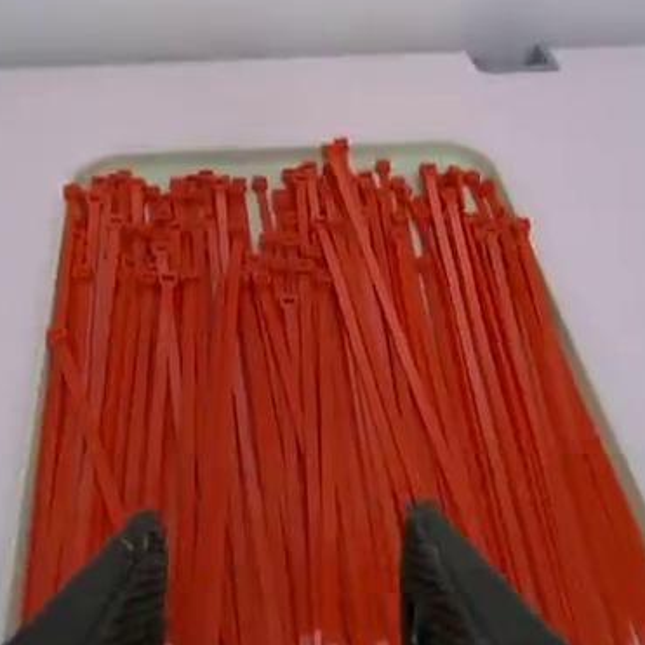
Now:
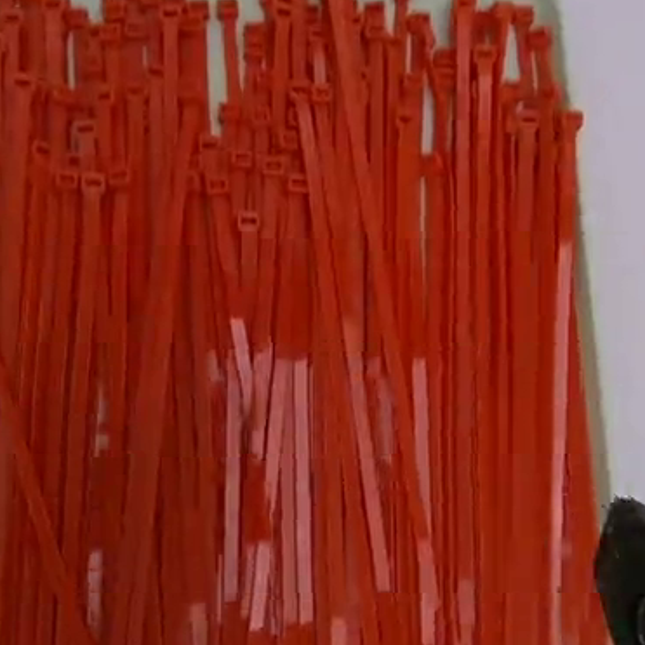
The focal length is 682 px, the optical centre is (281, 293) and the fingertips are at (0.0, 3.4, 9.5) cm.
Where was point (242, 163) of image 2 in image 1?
[280, 267]
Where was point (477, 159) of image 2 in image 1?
[457, 254]
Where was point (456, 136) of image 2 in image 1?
[438, 242]
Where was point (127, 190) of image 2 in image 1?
[194, 284]
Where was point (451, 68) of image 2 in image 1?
[426, 206]
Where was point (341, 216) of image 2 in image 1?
[361, 296]
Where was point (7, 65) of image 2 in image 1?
[104, 211]
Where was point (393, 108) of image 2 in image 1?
[389, 231]
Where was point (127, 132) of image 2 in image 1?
[192, 252]
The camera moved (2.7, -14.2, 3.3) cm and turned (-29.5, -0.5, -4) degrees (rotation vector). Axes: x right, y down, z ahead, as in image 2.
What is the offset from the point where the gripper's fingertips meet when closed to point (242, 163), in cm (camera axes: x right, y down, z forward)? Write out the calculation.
In image 1: (280, 267)
Lens distortion: small
Corrected for the turn = (280, 267) rotated by (29.5, 0.5, 4) degrees = (303, -127)
Parallax in y = -127 - 163 = -290 px
Pixels from centre = -127 - 293 = -420 px
Depth = (focal length * move down - pixels from centre * move ahead) / parallax = (682 * (-14.2) - (-420) * 3.3) / (-290) = (-9684.4 - (-1386)) / (-290) = -8298.4 / (-290) = 28.6 cm
Right of the camera = (x - centre x) * depth / focal length = (242 - 281) * 28.6 / 682 = -1.6 cm
Down from the camera = (y - centre y) * depth / focal length = (163 - 293) * 28.6 / 682 = -5.5 cm
Offset = (right, down, depth) - fingertips = (-1.6, -5.5, 28.6) - (0.0, 3.4, 9.5) = (-1.6, -8.9, 19.1) cm
Between the fingers? no
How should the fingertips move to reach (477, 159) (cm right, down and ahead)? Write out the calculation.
In image 1: (457, 254)
Lens distortion: small
Corrected for the turn = (457, 254) rotated by (29.5, 0.5, 4) degrees = (513, -130)
Parallax in y = -130 - 159 = -289 px
Pixels from centre = -130 - 293 = -423 px
Depth = (focal length * move down - pixels from centre * move ahead) / parallax = (682 * (-14.2) - (-423) * 3.3) / (-289) = (-9684.4 - (-1395.9)) / (-289) = -8288.5 / (-289) = 28.7 cm
Right of the camera = (x - centre x) * depth / focal length = (477 - 281) * 28.7 / 682 = 8.2 cm
Down from the camera = (y - centre y) * depth / focal length = (159 - 293) * 28.7 / 682 = -5.6 cm
Offset = (right, down, depth) - fingertips = (8.2, -5.6, 28.7) - (0.0, 3.4, 9.5) = (8.2, -9.0, 19.2) cm
Between the fingers? no
